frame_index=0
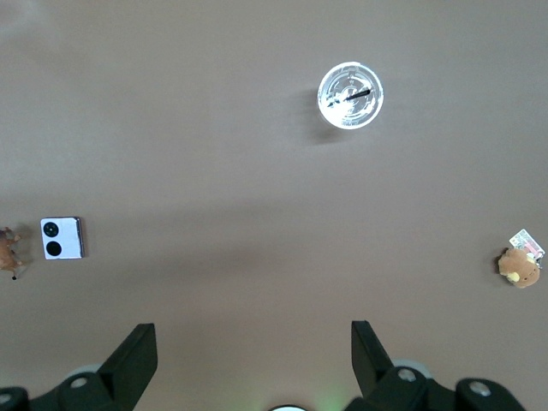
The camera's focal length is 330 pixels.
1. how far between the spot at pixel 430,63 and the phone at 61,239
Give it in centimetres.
Somewhere around 80.0 centimetres.
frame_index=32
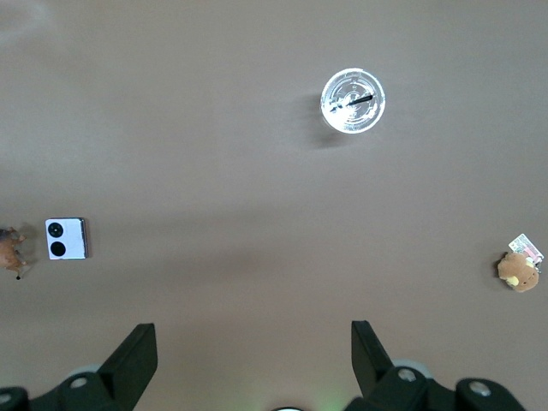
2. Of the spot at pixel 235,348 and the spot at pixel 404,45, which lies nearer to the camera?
The spot at pixel 404,45 is in front.
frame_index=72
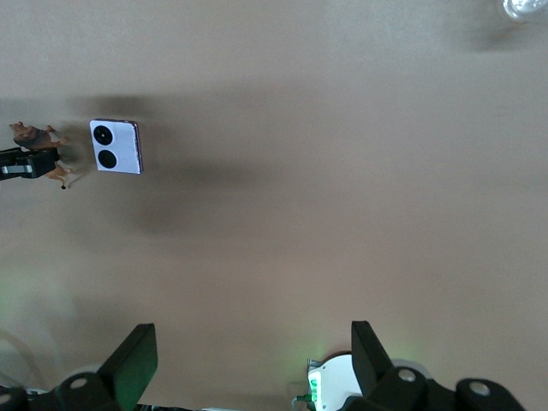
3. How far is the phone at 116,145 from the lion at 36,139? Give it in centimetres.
My estimate is 11.9 centimetres.
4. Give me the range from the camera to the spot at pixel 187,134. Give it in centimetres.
Looks like 52.7 centimetres.
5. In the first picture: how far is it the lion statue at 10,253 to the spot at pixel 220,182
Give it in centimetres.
About 46.2 centimetres, straight-line.
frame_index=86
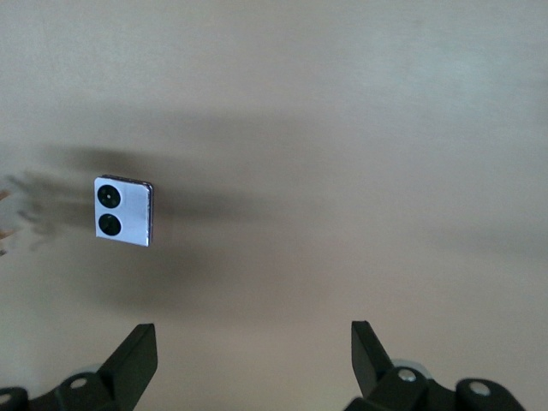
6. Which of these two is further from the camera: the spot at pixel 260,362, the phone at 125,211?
the spot at pixel 260,362
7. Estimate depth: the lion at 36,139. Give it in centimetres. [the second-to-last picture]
Approximately 51.3 centimetres.
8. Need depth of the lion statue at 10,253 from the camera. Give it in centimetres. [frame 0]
67.8 centimetres from the camera.
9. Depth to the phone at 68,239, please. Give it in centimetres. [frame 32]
About 67.6 centimetres from the camera.
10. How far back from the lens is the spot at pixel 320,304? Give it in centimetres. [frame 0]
Maybe 69.6 centimetres.
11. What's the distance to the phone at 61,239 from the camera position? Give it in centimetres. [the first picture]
Around 66.9 centimetres.
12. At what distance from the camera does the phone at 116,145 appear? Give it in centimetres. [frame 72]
About 53.1 centimetres.
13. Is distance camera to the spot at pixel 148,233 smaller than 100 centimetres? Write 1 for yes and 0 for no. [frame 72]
1
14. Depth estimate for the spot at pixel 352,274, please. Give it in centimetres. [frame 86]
Roughly 42.9 centimetres from the viewpoint.
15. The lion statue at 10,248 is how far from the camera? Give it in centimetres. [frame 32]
The lion statue at 10,248 sits about 67.6 centimetres away.
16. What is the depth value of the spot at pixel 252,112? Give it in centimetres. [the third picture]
I'd estimate 49.9 centimetres.
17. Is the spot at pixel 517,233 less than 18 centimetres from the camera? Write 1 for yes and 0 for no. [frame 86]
0
